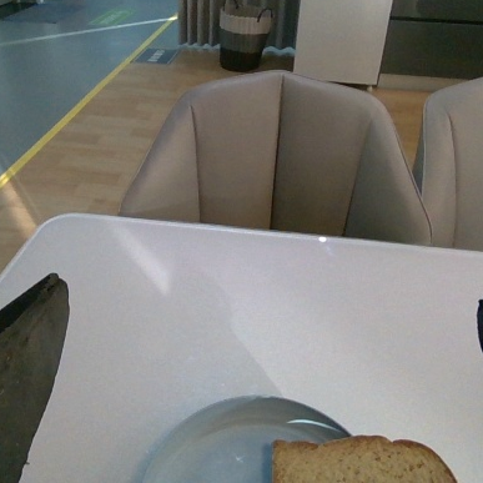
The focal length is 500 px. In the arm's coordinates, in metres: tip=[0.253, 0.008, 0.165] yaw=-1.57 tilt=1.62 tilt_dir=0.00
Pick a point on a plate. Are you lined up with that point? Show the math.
Plate: at (201, 446)
Spot straight below the gripper: below the image
Error right in the image ≈ -0.019 m
Error up in the image ≈ 0.198 m
Image right, in the arm's axes = (cos(yaw), sin(yaw)) = (cos(-1.57), sin(-1.57)) = (0.001, -1.000)
Image up, in the arm's axes = (-sin(yaw), cos(yaw)) = (1.000, 0.001)
Move = error right × image right + error up × image up = -0.019 × (0.001, -1.000) + 0.198 × (1.000, 0.001) = (0.198, 0.019) m
New position = tip + move = (0.253, 0.008) + (0.198, 0.019) = (0.451, 0.027) m
Distance to move = √(0.198² + 0.019²) = 0.199 m
Lined up (within 0.02 m)? 0.199 ≥ 0.02, so no
